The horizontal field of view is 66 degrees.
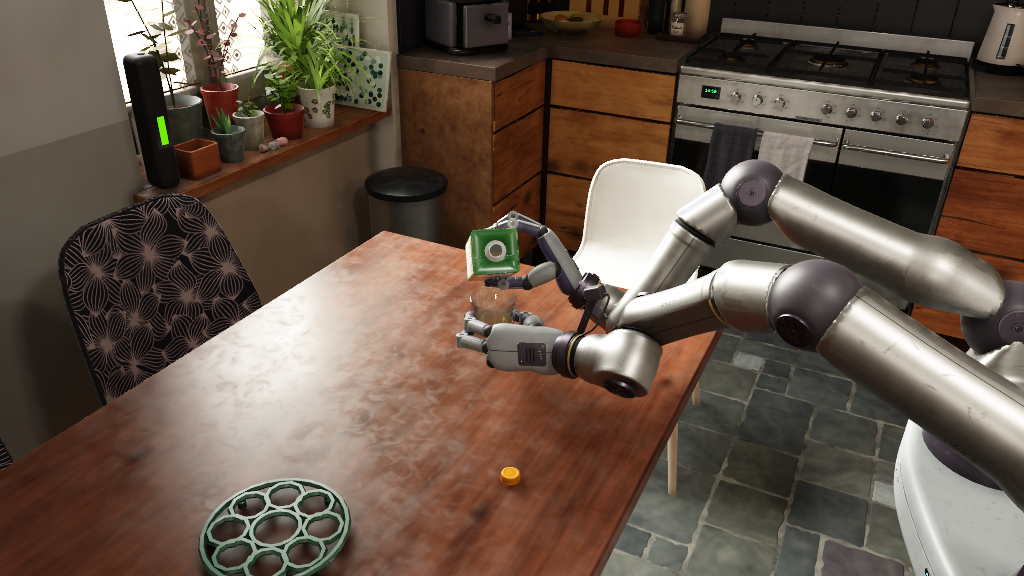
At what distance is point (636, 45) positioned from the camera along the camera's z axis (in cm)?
291.8

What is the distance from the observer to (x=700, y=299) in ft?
2.95

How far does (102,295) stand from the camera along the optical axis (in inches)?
61.23

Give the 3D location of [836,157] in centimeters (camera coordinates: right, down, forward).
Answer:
(108.1, -43.5, 262.6)

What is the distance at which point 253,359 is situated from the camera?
134.7 cm

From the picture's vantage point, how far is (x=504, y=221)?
1.28 meters

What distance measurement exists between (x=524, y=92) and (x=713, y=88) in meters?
0.66

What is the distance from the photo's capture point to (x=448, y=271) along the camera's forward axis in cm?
165.1

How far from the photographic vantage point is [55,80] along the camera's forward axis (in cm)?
173.9

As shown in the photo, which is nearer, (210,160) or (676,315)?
(676,315)

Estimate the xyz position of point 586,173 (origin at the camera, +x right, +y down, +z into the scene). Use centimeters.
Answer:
(28.9, -44.5, 306.0)

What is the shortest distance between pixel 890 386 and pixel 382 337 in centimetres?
89.2

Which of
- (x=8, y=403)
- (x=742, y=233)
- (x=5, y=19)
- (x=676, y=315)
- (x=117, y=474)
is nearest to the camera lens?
(x=676, y=315)

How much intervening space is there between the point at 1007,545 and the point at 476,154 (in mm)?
2081

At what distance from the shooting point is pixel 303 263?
2.67 metres

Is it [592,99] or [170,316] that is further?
[592,99]

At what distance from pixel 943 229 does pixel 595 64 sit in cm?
130.6

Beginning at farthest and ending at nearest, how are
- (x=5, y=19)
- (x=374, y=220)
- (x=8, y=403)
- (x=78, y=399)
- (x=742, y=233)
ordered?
(x=742, y=233)
(x=374, y=220)
(x=78, y=399)
(x=8, y=403)
(x=5, y=19)

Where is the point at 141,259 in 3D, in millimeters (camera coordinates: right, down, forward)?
(-773, -59, 1645)

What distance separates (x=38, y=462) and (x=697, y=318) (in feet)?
3.04

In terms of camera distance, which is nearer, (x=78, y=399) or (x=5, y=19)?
(x=5, y=19)

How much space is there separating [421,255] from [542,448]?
680 mm

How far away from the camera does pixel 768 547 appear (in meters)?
1.99
